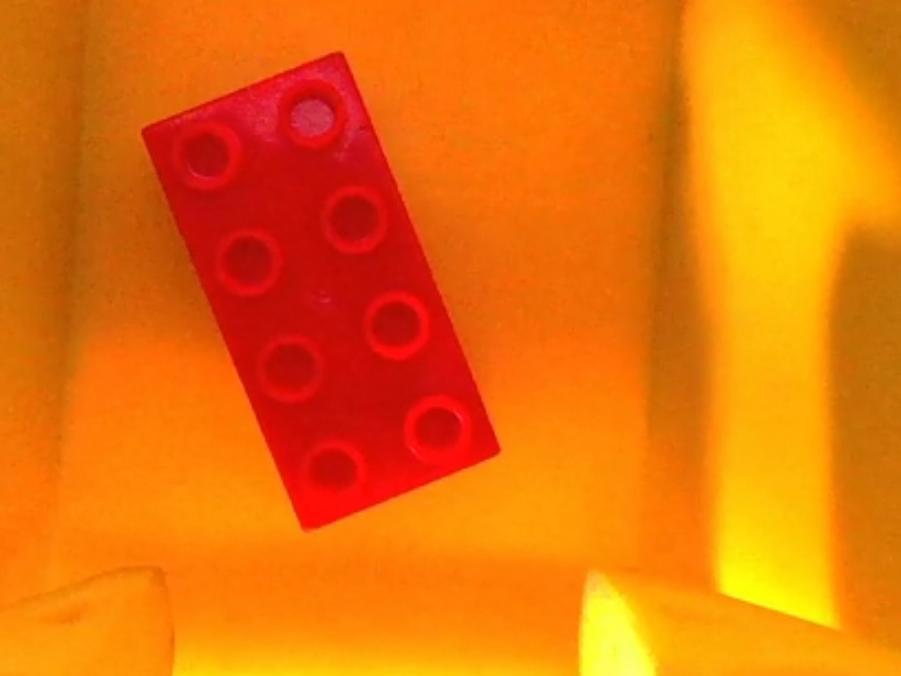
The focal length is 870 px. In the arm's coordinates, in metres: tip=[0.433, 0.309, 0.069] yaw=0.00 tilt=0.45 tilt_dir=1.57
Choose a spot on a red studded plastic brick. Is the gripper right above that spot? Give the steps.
Red studded plastic brick: pixel (274, 175)
Going straight down, the gripper lands at: (375, 525)
Offset right in the picture ≈ -0.014 m
Offset up in the picture ≈ 0.050 m
Picture right, in the arm's axes = (cos(yaw), sin(yaw)) = (cos(0.00), sin(0.00)) = (1.000, 0.000)
Picture up, in the arm's axes = (-sin(yaw), cos(yaw)) = (0.000, 1.000)
Move = offset right · picture right + offset up · picture up = -0.014 · (1.000, 0.000) + 0.050 · (0.000, 1.000) = (-0.014, 0.050) m
Target = tip + move = (0.433, 0.309) + (-0.014, 0.050) = (0.419, 0.359) m
Length of the move = √((-0.014)² + 0.050²) = 0.052 m
Lined up (within 0.02 m)? 0.052 ≥ 0.02, so no
